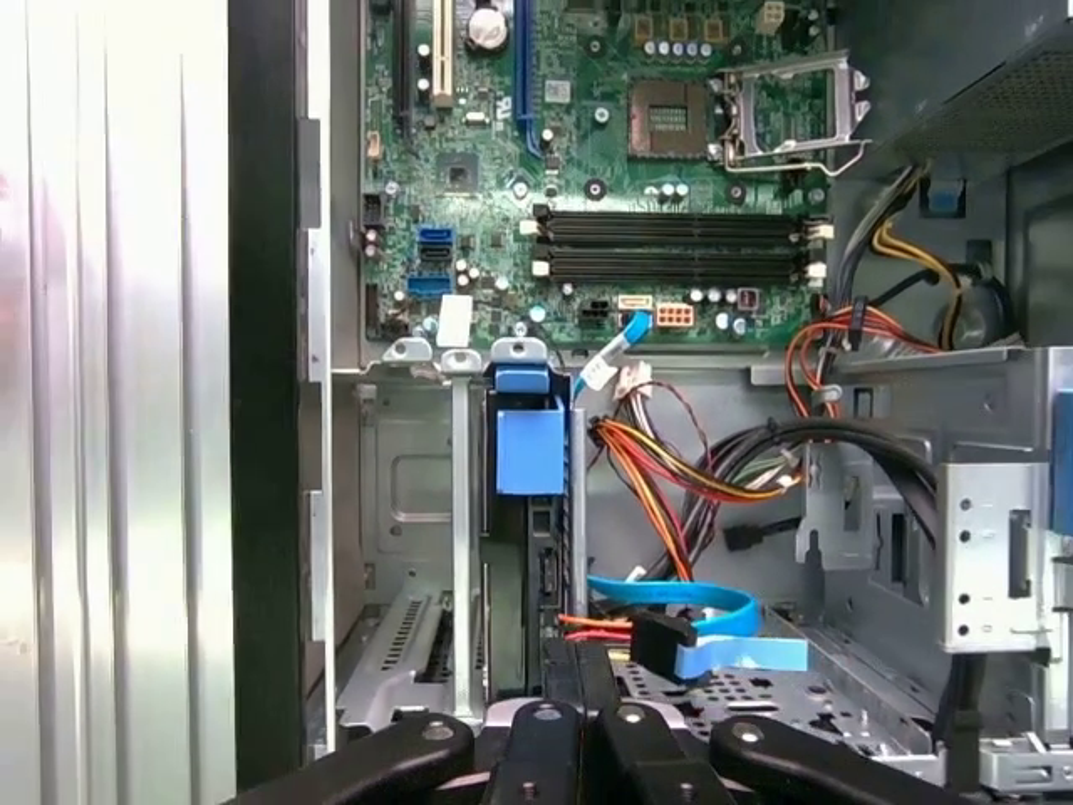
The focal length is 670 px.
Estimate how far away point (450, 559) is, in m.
0.36
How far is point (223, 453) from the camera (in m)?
0.36
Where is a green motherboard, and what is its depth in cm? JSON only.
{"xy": [564, 133], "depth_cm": 34.8}
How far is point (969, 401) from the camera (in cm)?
24.7
